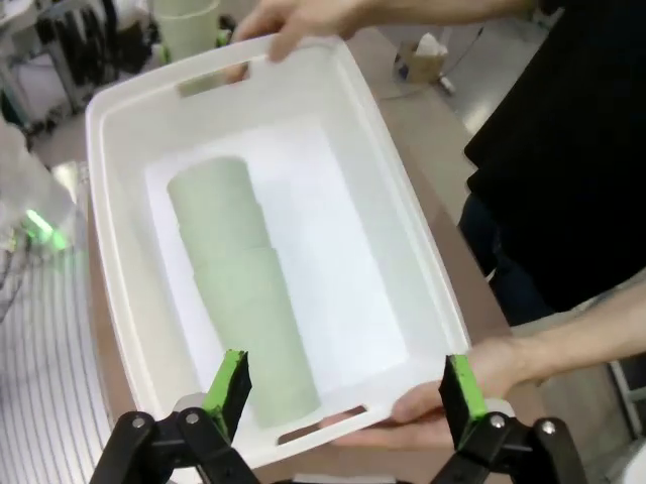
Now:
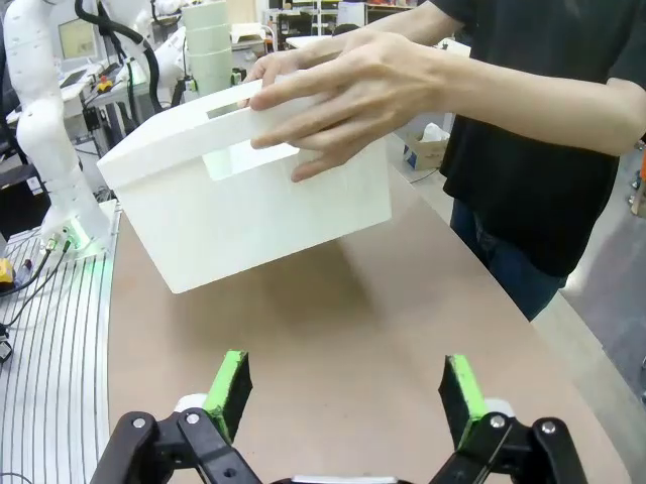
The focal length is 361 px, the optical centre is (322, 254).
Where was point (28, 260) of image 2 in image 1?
out of view
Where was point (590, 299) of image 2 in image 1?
hidden
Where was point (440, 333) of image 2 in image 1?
hidden
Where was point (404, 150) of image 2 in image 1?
[395, 59]
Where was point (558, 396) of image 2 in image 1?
hidden
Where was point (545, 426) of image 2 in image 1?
on the gripper
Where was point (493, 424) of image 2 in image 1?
on the gripper
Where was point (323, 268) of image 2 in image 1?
hidden
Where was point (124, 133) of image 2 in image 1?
[84, 38]
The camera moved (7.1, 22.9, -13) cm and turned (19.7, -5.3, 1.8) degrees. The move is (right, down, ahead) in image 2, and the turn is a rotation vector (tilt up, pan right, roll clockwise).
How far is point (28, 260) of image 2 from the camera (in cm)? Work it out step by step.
Match in image 1: out of view, so can't triangulate
Depth by eye ≈ 77.0 cm
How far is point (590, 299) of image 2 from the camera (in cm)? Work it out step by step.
Match in image 1: hidden, so can't triangulate
Depth by eye ≈ 161.9 cm
